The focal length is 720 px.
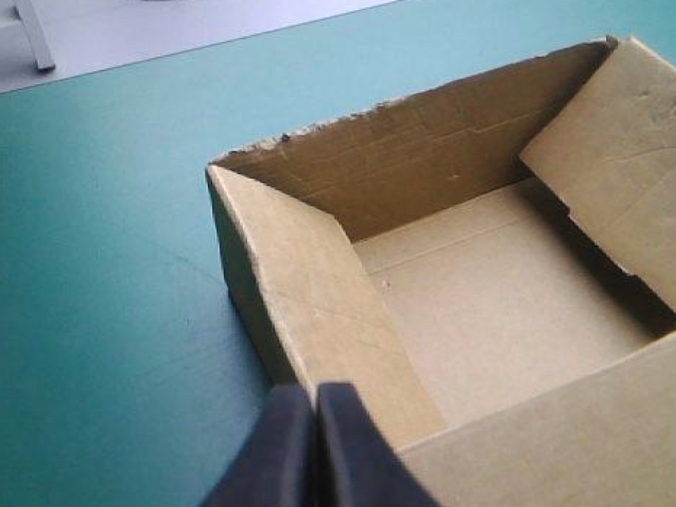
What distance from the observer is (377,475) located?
87mm

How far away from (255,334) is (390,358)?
83 millimetres

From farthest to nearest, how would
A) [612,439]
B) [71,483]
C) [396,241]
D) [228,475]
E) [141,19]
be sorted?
[141,19], [396,241], [71,483], [612,439], [228,475]

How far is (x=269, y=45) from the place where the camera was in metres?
0.667

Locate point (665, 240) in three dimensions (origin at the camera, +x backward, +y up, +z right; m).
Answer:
(-0.421, 0.008, 0.185)

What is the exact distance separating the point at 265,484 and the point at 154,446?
0.330 metres

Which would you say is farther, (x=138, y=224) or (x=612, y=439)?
(x=138, y=224)

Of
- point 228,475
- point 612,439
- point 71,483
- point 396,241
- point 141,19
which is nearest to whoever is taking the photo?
point 228,475

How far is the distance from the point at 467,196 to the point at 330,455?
434 mm

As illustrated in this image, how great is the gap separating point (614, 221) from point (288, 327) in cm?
23.3

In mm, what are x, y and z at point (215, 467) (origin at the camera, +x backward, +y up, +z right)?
(-383, -114, -65)

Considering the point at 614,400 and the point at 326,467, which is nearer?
the point at 326,467

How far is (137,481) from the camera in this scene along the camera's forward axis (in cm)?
37.8

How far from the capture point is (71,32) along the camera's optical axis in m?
2.534

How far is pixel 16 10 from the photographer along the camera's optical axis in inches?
92.75

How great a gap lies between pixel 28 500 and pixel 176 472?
3.04 inches

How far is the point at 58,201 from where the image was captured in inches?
20.86

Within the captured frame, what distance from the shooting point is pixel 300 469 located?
9.0 centimetres

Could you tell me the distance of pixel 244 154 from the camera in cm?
40.9

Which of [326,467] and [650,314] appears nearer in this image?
[326,467]

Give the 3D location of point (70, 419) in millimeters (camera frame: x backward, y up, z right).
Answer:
(-404, -94, -152)

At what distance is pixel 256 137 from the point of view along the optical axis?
0.575m

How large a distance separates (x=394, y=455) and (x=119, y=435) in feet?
1.120
